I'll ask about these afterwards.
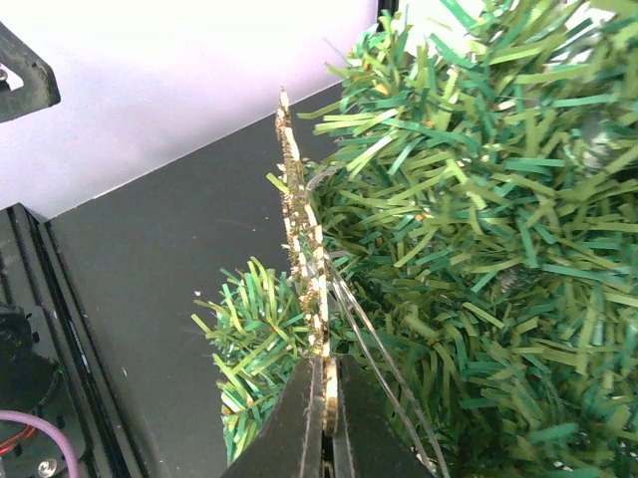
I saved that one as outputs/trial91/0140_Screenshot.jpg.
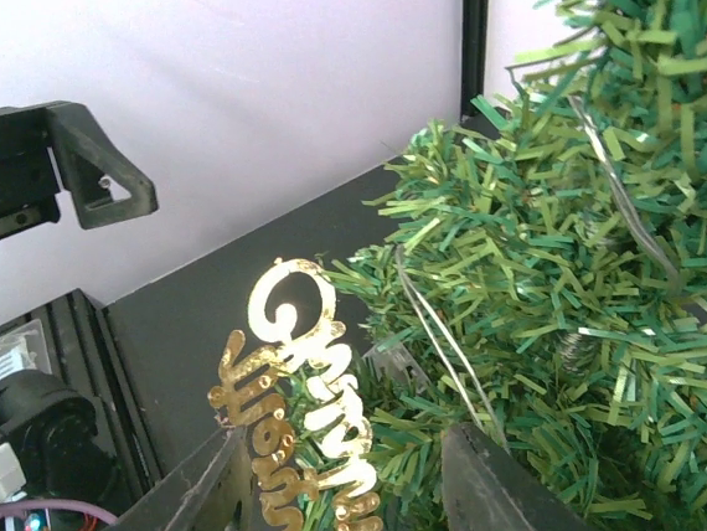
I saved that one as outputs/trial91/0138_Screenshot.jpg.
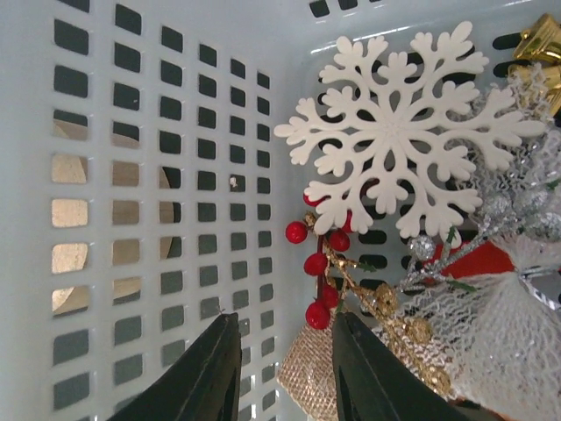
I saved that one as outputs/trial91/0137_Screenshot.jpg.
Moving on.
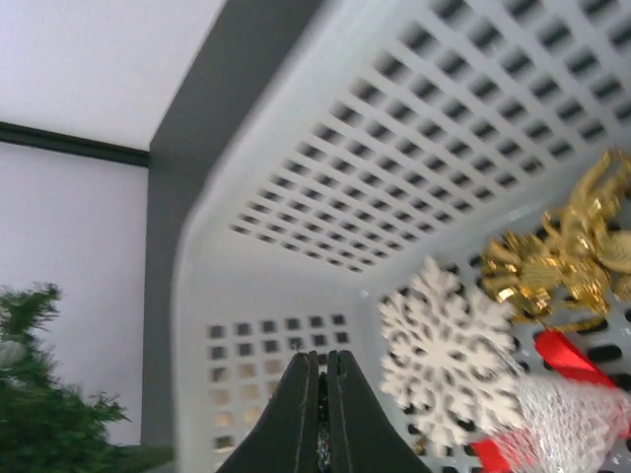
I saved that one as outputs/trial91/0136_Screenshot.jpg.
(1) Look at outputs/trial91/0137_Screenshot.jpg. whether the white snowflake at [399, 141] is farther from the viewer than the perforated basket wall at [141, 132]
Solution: Yes.
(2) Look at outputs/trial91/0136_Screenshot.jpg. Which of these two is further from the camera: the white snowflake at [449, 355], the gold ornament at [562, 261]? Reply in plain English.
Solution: The white snowflake, it's more distant.
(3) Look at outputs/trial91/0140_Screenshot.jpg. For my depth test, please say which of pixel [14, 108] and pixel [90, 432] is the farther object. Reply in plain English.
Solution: Looks like pixel [90, 432].
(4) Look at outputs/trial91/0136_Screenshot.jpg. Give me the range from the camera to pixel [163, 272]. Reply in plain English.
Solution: Its depth is about 63.1 centimeters.
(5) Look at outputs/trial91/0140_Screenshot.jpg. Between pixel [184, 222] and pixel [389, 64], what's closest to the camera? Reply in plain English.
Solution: I'd say pixel [389, 64].
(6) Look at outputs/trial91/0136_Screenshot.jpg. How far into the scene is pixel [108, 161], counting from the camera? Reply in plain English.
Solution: It's about 82.8 centimeters away.
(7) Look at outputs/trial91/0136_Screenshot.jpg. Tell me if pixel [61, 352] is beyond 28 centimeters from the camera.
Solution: Yes.
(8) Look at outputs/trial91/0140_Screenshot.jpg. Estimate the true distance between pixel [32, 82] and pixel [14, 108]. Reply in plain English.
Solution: Best guess: 2.5 centimeters.
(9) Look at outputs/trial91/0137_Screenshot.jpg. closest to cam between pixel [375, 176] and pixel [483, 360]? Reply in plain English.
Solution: The nearer one is pixel [483, 360].
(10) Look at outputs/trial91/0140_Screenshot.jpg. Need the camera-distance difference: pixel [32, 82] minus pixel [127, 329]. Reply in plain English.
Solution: Estimated -29.9 centimeters.
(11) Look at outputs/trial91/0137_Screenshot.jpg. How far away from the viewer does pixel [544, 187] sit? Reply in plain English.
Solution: Estimated at 9.7 centimeters.
